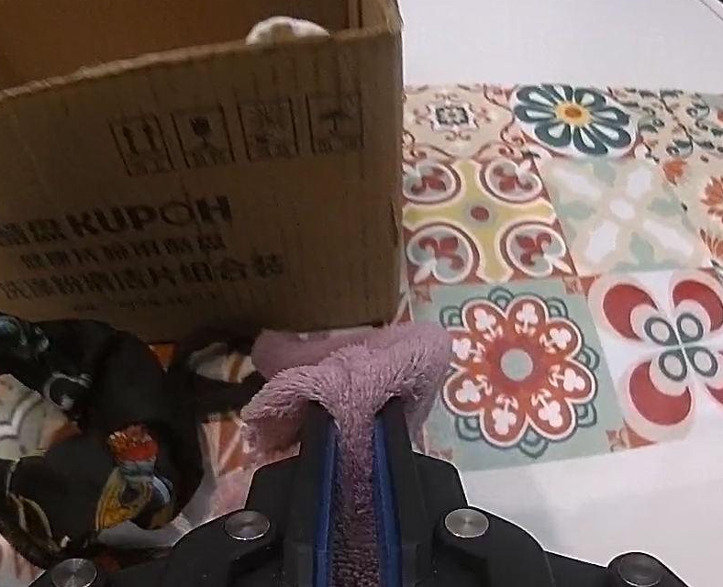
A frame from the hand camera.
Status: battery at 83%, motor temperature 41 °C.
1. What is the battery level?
The battery is at 83%.
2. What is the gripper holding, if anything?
A pinkish-purple fluffy cloth.
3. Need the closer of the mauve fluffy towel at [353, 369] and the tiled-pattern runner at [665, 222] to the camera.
mauve fluffy towel
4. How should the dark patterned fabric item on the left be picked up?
Pinch a raised fold of the fabric and lift it slowly so that it doesn't snag on anything nearby.
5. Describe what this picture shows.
A black gripper is pinching a cloth in front of an open cardboard box, with a dark patterned fabric item to the left and a colourful tile-patterned covering on a white surface.
